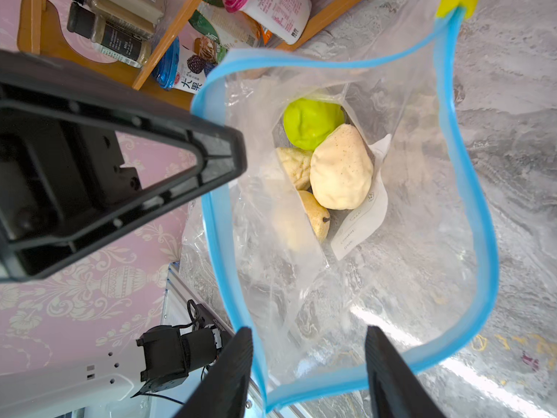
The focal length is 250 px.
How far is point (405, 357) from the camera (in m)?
0.137
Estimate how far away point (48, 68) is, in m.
0.079
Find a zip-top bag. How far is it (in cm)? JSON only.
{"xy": [410, 252], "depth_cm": 26.4}
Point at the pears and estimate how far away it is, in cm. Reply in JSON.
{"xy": [341, 168], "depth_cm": 25.5}
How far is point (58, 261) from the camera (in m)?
0.084
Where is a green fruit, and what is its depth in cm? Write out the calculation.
Pixel: (310, 122)
Edge pixels: (288, 139), (329, 102)
Span in pixels = √((329 - 288)² + (139 - 102)²) = 55 px
True span ≈ 6.3 cm
Depth = focal length × true span / span in pixels = 250 × 6.3 / 55 = 28.6 cm
